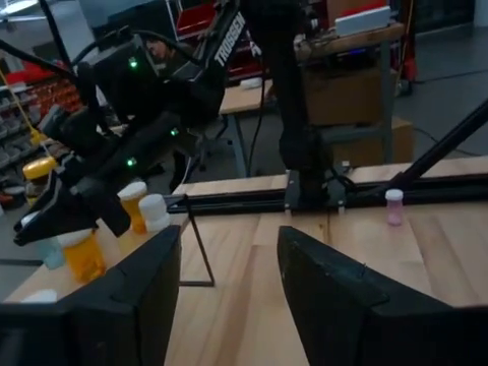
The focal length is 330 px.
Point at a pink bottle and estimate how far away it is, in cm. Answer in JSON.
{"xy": [393, 193], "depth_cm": 57.8}
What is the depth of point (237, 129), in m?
2.562
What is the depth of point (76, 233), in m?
0.401
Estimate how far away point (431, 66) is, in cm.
467.9
